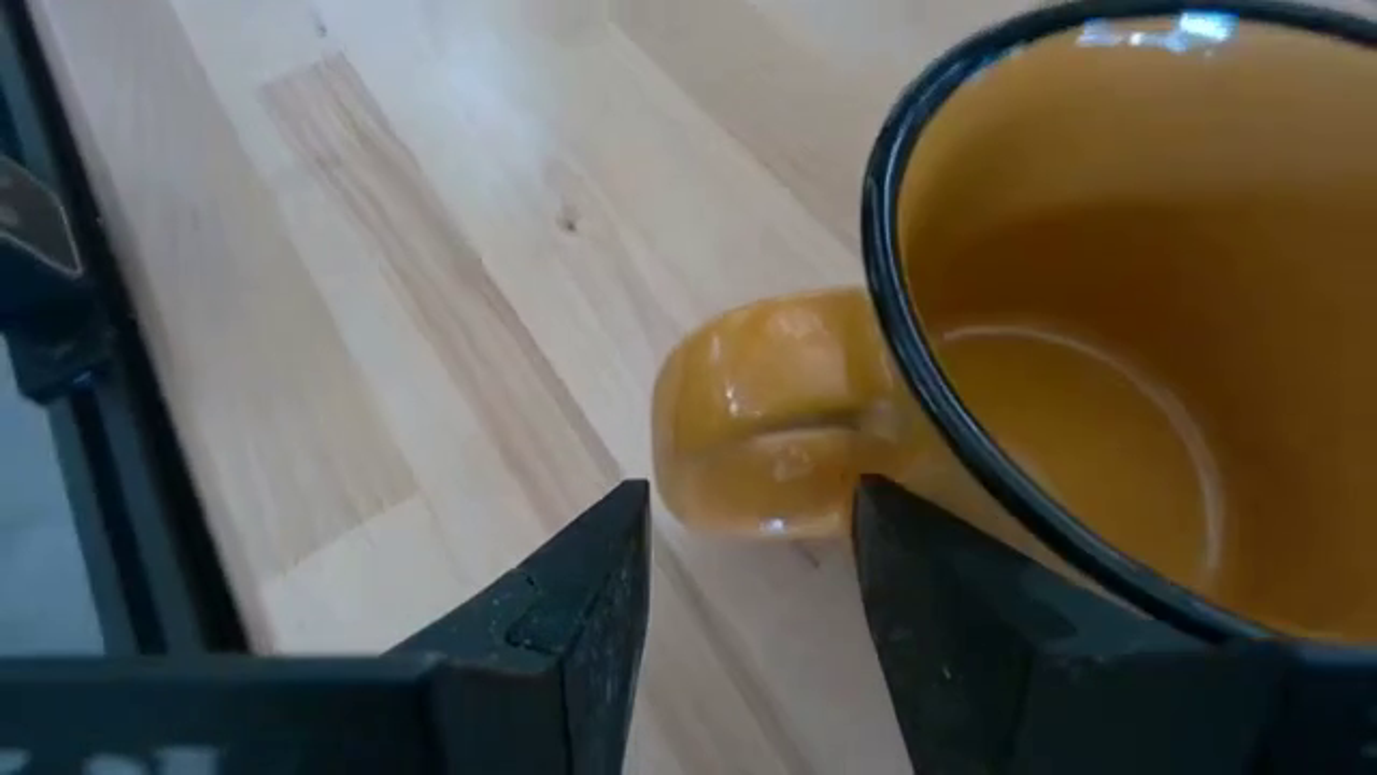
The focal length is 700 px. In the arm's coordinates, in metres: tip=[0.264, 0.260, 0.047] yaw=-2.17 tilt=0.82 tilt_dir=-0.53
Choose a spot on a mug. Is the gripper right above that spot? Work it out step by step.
Mug: at (1091, 367)
Spot straight below the gripper: (756, 543)
Offset right in the picture ≈ 0.084 m
Offset up in the picture ≈ 0.048 m
Picture right, in the arm's axes = (cos(yaw), sin(yaw)) = (cos(-2.17), sin(-2.17)) = (-0.564, -0.826)
Picture up, in the arm's axes = (-sin(yaw), cos(yaw)) = (0.826, -0.564)
Move = offset right · picture right + offset up · picture up = 0.084 · (-0.564, -0.826) + 0.048 · (0.826, -0.564) = (-0.008, -0.096) m
Goal = tip + move = (0.264, 0.260) + (-0.008, -0.096) = (0.256, 0.164) m
Length of the move = √((-0.008)² + (-0.096)²) = 0.096 m
Lined up (within 0.02 m)? 0.096 ≥ 0.02, so no
